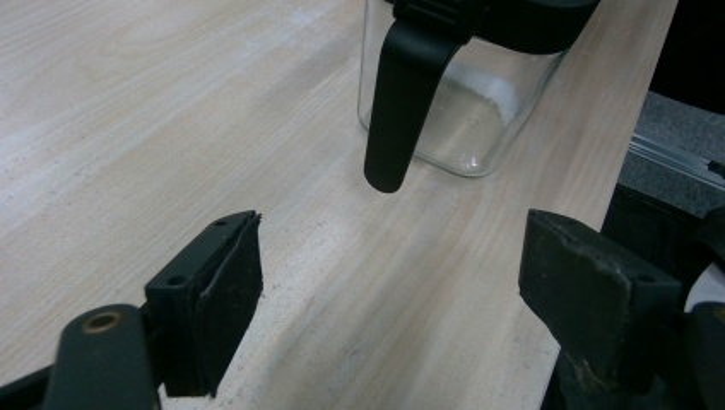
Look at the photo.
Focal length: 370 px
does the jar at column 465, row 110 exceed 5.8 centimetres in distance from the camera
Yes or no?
yes
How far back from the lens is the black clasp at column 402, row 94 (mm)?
110 millimetres or so.
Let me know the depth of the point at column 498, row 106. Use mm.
Close to 138 millimetres.
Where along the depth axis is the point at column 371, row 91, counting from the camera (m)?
Maybe 0.160 metres.
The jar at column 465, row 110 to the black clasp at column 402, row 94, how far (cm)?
Around 4.3 centimetres, point to point.
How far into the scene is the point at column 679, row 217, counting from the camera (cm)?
Roughly 33.3 centimetres from the viewpoint.
